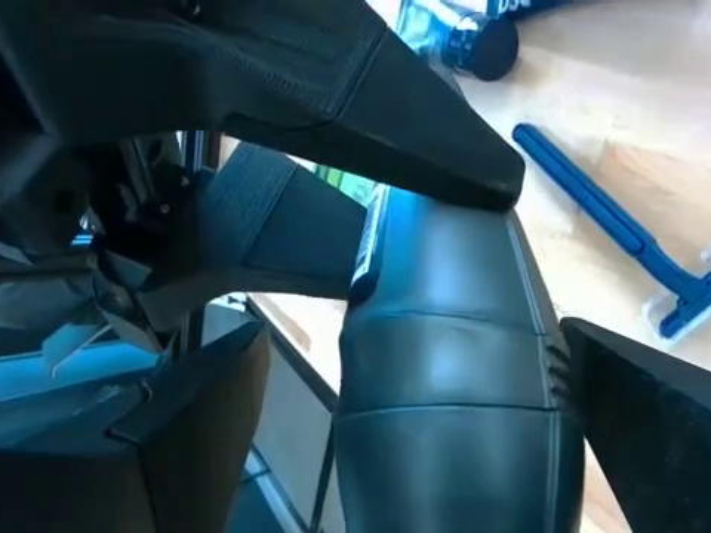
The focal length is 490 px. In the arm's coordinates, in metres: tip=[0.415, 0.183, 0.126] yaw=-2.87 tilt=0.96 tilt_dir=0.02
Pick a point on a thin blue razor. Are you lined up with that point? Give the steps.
Thin blue razor: pixel (634, 222)
Spot straight below the gripper: (667, 287)
Gap right in the picture ≈ -0.015 m
Gap up in the picture ≈ 0.023 m
Picture right, in the arm's axes = (cos(yaw), sin(yaw)) = (cos(-2.87), sin(-2.87)) = (-0.963, -0.268)
Picture up, in the arm's axes = (-sin(yaw), cos(yaw)) = (0.268, -0.963)
Move = gap right · picture right + gap up · picture up = -0.015 · (-0.963, -0.268) + 0.023 · (0.268, -0.963) = (0.021, -0.018) m
New position = tip + move = (0.415, 0.183) + (0.021, -0.018) = (0.436, 0.165) m
Distance to move = √(0.021² + (-0.018)²) = 0.028 m
Lined up (within 0.02 m)? 0.028 ≥ 0.02, so no
